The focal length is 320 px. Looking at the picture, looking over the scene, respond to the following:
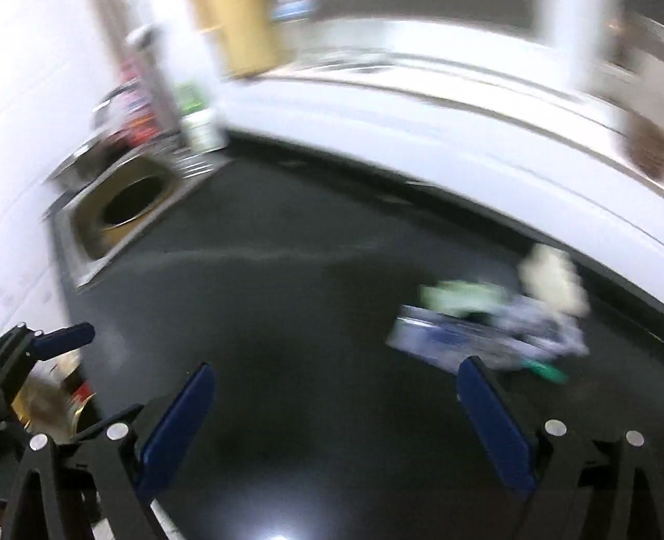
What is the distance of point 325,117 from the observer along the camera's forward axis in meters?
0.46

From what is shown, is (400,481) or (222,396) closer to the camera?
(400,481)

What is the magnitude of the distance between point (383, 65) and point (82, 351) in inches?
24.89

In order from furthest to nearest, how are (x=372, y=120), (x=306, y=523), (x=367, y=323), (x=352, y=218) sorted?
(x=352, y=218) → (x=372, y=120) → (x=367, y=323) → (x=306, y=523)

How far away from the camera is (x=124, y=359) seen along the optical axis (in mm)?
363

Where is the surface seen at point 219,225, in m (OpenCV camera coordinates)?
(-0.185, -0.074, 0.500)

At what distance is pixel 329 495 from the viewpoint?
0.24 m

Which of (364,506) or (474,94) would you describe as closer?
(364,506)

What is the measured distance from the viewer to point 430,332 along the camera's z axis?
32.3 cm

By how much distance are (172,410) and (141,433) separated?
0.01 metres

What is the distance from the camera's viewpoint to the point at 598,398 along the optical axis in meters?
0.23

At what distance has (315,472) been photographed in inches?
10.10

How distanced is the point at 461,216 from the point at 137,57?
0.91m

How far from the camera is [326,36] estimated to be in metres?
0.42

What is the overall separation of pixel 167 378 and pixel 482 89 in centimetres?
53.0

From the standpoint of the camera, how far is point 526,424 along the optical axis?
2.62 inches

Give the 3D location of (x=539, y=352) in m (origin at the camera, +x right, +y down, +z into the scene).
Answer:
(0.209, 0.083, 0.264)

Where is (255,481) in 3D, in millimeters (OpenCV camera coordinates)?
(-77, 206, 256)

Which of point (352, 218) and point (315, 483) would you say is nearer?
point (315, 483)

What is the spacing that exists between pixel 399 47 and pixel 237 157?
1.329ft

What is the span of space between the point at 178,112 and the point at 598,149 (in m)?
0.96

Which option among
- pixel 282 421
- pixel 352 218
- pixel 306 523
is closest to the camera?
pixel 306 523

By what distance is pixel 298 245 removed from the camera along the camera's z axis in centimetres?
43.8
